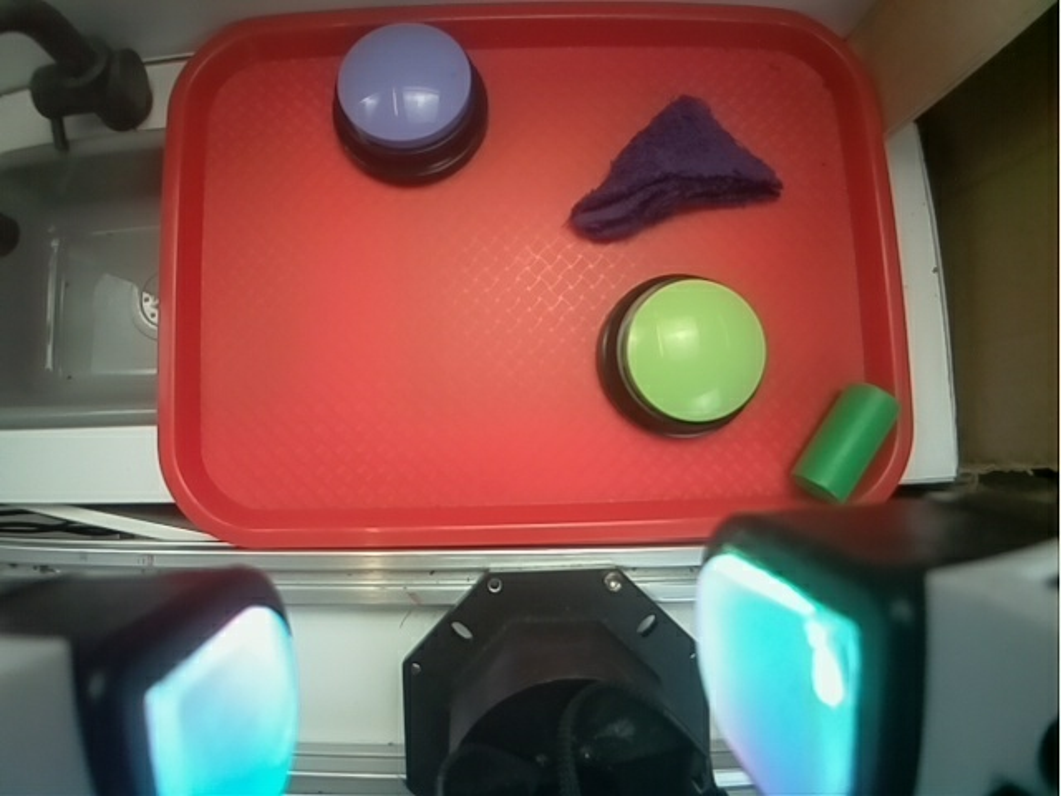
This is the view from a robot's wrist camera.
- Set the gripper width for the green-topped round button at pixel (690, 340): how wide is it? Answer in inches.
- 2.9 in
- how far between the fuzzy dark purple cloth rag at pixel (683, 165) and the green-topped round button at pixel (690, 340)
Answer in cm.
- 9.6 cm
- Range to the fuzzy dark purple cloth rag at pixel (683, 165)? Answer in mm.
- 284 mm
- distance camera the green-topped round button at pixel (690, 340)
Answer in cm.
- 27.0 cm
